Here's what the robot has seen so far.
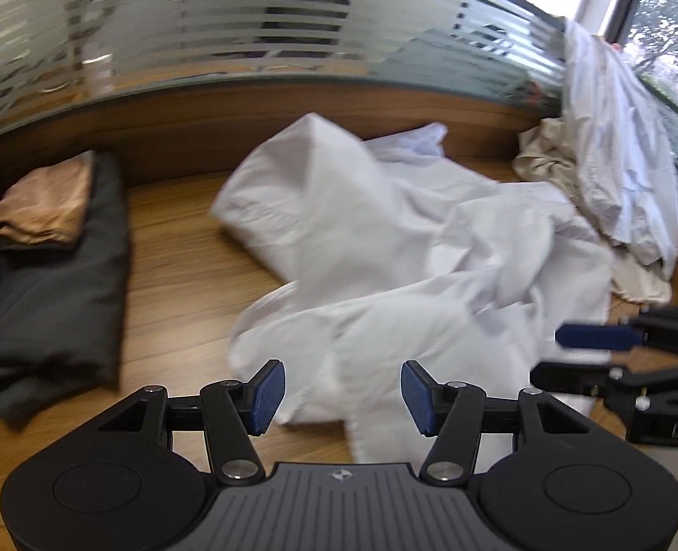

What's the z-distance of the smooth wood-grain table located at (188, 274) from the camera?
It's roughly 352 millimetres from the lens.

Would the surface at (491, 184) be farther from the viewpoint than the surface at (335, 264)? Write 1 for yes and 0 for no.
1

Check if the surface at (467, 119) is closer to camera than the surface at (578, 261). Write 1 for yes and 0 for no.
0

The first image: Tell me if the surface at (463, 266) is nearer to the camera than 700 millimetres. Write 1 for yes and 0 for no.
1

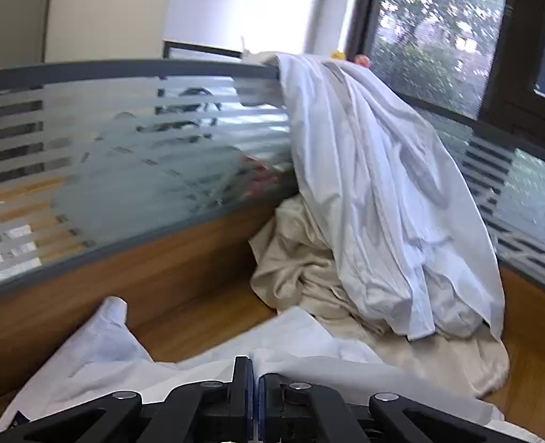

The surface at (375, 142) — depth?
615 millimetres or so.

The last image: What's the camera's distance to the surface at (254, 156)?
Around 630 millimetres.

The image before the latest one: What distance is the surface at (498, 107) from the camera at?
Around 591 millimetres.

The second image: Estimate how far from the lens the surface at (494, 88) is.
Roughly 1327 millimetres.

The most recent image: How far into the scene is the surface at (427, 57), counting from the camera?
The depth is 1430 millimetres.

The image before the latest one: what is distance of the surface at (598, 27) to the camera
Its depth is about 1075 millimetres.

